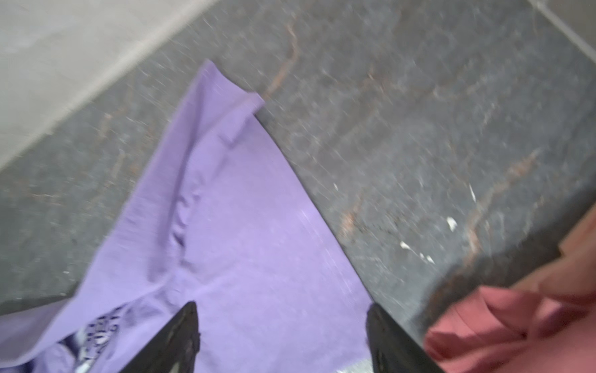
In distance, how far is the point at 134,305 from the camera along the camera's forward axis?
265mm

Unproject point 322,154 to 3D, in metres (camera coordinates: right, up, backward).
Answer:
(0.026, 0.034, -0.256)

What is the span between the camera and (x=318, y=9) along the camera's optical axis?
28.2 cm

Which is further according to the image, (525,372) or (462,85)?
(462,85)

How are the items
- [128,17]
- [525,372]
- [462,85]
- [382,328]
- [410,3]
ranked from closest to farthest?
[382,328] → [525,372] → [462,85] → [410,3] → [128,17]

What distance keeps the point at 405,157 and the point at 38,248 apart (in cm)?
50.0

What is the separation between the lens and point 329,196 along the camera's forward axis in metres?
0.25

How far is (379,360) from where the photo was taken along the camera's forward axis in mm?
85

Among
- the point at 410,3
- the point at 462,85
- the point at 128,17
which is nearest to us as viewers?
the point at 462,85

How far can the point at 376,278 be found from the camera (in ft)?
0.76

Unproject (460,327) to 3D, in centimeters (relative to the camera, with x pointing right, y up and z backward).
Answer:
(13.2, -10.8, -19.5)

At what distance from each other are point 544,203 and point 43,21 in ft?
1.86

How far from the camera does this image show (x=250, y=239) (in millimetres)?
254

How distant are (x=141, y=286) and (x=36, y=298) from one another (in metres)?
0.21

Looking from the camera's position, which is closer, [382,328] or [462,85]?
[382,328]

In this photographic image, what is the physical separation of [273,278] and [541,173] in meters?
0.27

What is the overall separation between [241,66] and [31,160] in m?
0.36

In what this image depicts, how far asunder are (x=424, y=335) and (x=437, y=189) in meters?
0.13

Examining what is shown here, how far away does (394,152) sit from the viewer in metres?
0.24

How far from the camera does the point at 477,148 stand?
0.767 ft

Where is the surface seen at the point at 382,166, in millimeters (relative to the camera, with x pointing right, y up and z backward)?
(88, 20, -244)

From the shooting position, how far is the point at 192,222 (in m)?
0.27
